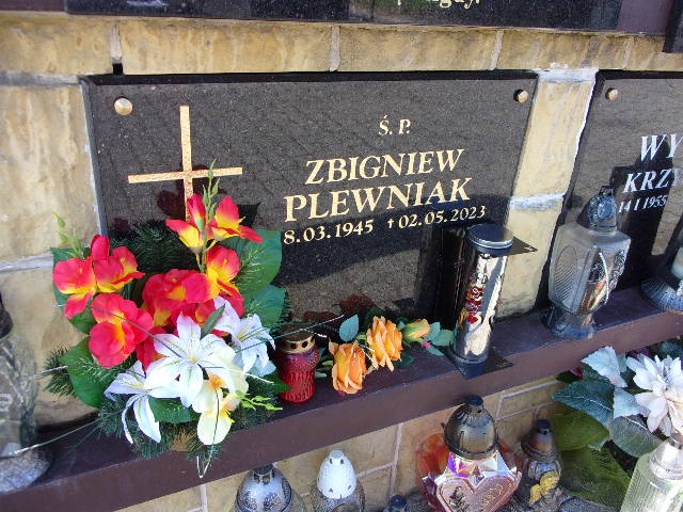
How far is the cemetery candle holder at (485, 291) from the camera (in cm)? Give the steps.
Endpoints: (502, 224), (470, 378)
Actual span: about 24.8 cm
Span in the image = sqrt((502 - 470)^2 + (378 - 224)^2) = 157 px
Focal length: about 550 px
Distance from the camera = focal length * actual span / span in the image = 550 * 24.8 / 157 = 86.9 cm
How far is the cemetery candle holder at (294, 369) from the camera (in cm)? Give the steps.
Endpoints: (297, 323), (297, 404)
Actual span: about 13.2 cm
Span in the image = 404 - 323 = 81 px
Distance from the camera = focal length * actual span / span in the image = 550 * 13.2 / 81 = 89.6 cm
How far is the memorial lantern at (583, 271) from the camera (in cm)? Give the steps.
Endpoints: (606, 186), (568, 338)
Actual span: about 31.5 cm
Span in the image = sqrt((606 - 568)^2 + (338 - 186)^2) = 157 px
Distance from the camera = focal length * actual span / span in the image = 550 * 31.5 / 157 = 110.4 cm
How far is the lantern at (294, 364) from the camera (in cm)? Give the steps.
Endpoints: (297, 323), (297, 404)
Actual span: about 13.1 cm
Span in the image = 404 - 323 = 81 px
Distance from the camera = focal length * actual span / span in the image = 550 * 13.1 / 81 = 89.0 cm
